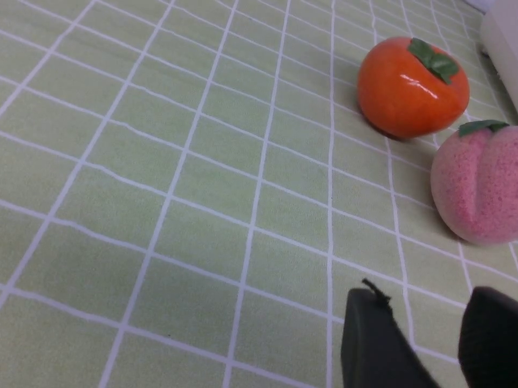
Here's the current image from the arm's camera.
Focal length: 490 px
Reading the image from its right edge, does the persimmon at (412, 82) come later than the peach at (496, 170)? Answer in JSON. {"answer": "yes"}
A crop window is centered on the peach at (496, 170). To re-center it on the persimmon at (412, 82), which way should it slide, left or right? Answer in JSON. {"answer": "left"}
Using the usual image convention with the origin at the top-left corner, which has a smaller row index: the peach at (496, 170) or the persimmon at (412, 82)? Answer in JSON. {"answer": "the persimmon"}
